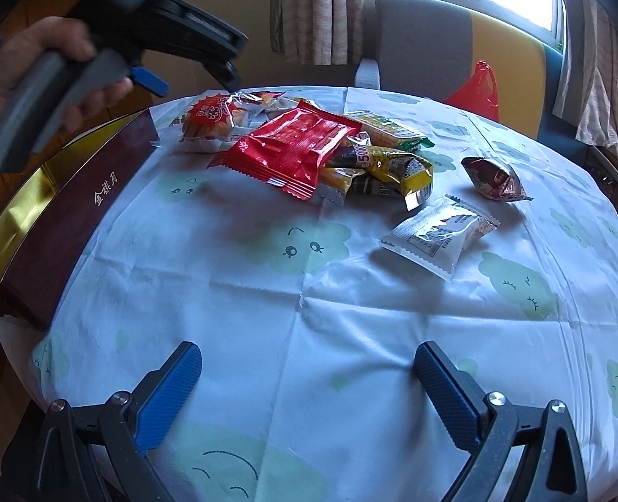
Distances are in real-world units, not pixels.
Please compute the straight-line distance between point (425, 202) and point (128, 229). 23.4 cm
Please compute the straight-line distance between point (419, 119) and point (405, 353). 32.0 cm
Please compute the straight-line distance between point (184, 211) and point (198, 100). 14.7 cm
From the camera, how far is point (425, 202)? 18.2 cm
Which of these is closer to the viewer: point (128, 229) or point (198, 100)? Point (128, 229)
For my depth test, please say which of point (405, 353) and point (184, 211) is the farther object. Point (184, 211)
